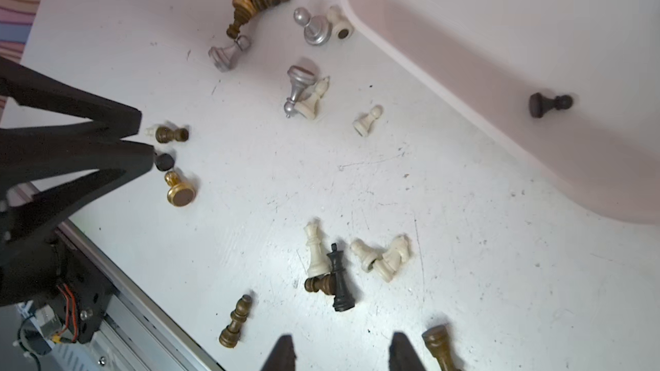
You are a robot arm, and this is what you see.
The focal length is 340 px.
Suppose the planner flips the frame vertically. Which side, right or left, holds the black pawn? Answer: right
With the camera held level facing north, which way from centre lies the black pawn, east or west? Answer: east
